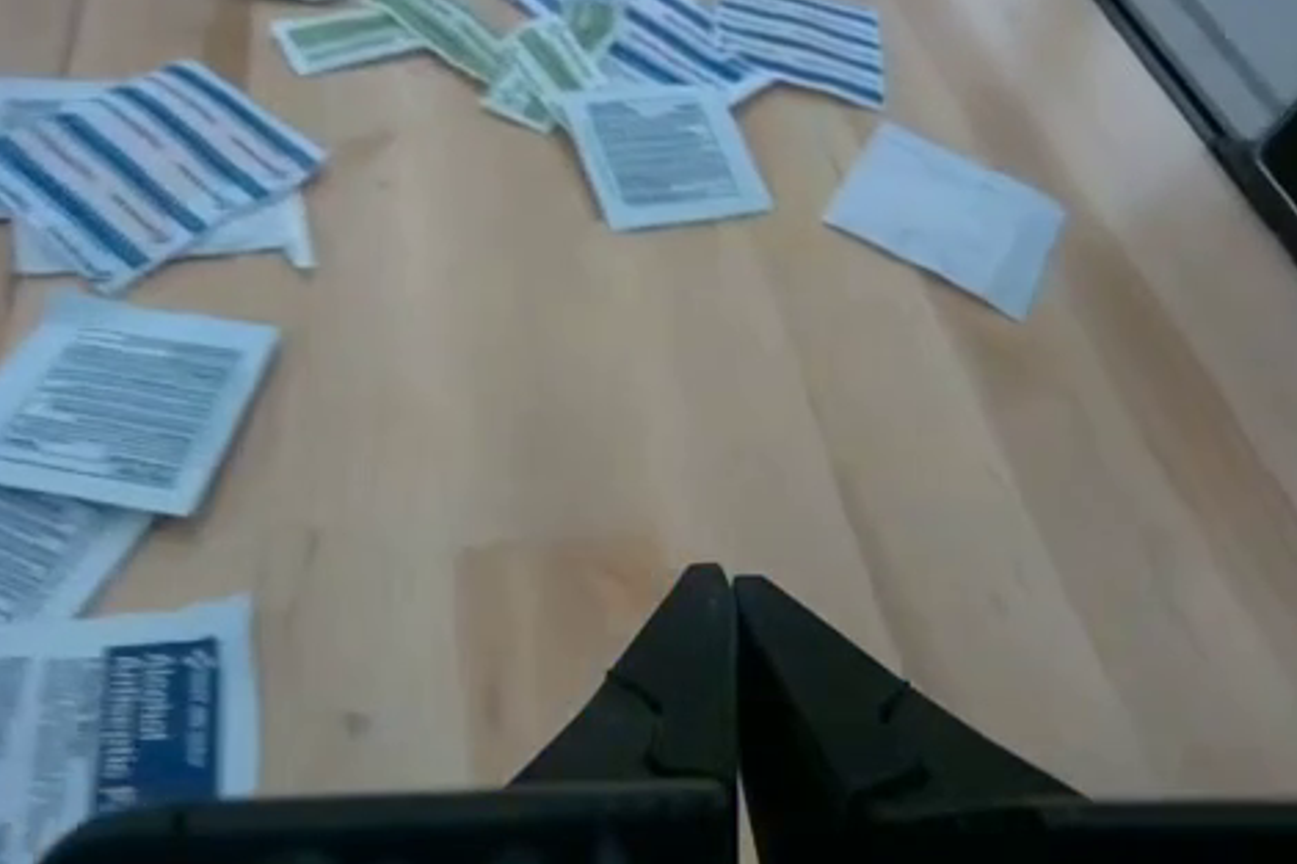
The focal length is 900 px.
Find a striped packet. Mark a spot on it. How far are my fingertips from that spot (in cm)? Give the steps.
Where the fingertips would meet: pixel (742, 609), depth ≈ 11.0 cm
Striped packet: pixel (796, 31), depth ≈ 30.3 cm
Forward = object depth − fingertip depth = 30.3 − 11.0 = 19.3 cm
Right of the fingertips ≈ 3.6 cm
Down from the fingertips ≈ -16.2 cm
Total distance = √(forward² + right² + down²) = √(19.3² + 3.6² + (-16.2)²) = 25.5 cm
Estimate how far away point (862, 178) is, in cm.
26.6
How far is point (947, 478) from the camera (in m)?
0.210
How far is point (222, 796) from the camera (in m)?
0.144
